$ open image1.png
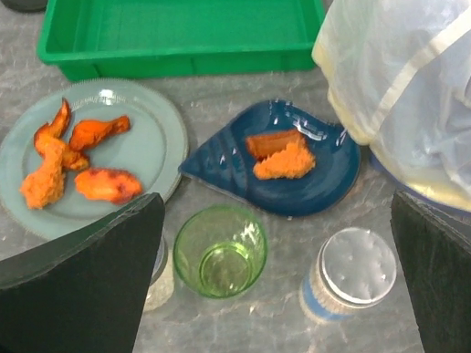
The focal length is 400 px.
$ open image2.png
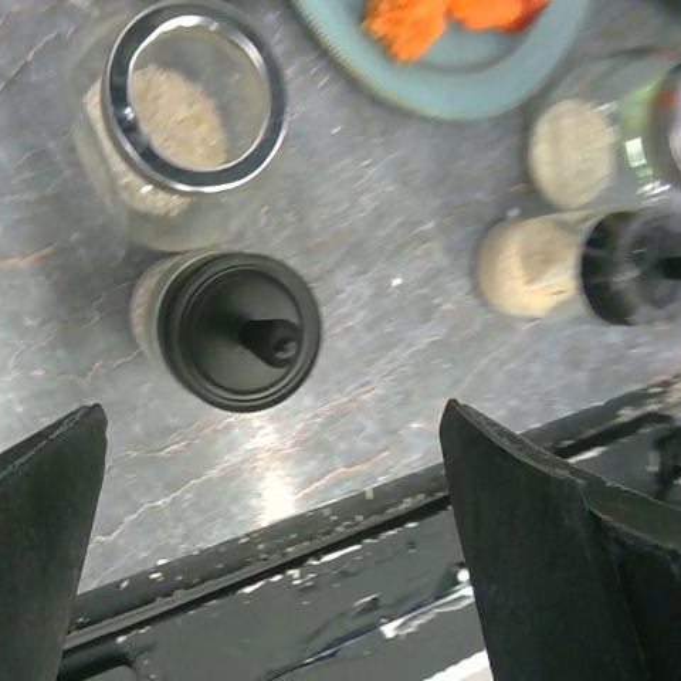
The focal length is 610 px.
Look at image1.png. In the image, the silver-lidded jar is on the right.
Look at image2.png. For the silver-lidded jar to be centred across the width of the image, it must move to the right.
